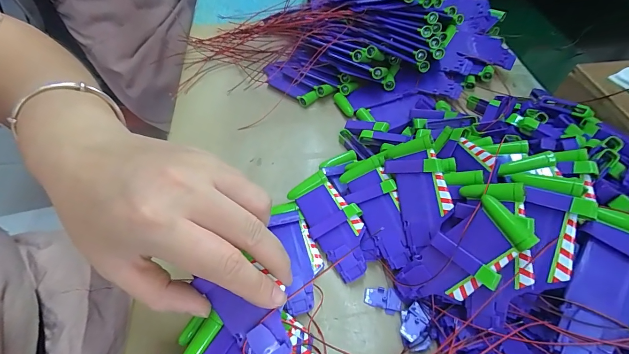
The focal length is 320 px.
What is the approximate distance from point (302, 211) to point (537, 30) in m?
0.51

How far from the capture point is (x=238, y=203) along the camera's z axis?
16.8 centimetres

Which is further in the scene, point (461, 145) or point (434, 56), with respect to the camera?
point (434, 56)

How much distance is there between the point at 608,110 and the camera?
0.28 m

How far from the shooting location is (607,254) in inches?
7.15

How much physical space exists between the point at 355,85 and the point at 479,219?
0.22 m

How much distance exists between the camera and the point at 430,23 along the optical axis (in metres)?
0.36

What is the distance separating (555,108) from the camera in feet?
1.02

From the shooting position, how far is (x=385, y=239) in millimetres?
247

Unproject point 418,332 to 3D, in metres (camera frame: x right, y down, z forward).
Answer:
(0.072, 0.107, 0.219)

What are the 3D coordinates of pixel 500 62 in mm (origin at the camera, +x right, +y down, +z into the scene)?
(219, -135, 374)

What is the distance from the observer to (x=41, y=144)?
6.85 inches

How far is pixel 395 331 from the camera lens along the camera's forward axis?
0.738ft

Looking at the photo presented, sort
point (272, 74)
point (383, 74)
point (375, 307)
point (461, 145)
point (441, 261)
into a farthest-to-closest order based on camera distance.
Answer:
point (272, 74)
point (383, 74)
point (461, 145)
point (375, 307)
point (441, 261)

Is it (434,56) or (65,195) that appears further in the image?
(434,56)

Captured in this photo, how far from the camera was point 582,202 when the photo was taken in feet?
0.61

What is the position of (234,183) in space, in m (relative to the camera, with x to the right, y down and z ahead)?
(-0.043, 0.003, 0.169)

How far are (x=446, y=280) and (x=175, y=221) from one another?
0.558 ft

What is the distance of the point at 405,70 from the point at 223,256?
32.3 centimetres

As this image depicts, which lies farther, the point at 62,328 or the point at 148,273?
the point at 62,328

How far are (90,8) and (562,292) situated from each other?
2.683ft

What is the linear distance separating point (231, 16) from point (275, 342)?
46.4cm

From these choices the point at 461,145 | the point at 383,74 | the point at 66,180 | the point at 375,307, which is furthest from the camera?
the point at 383,74
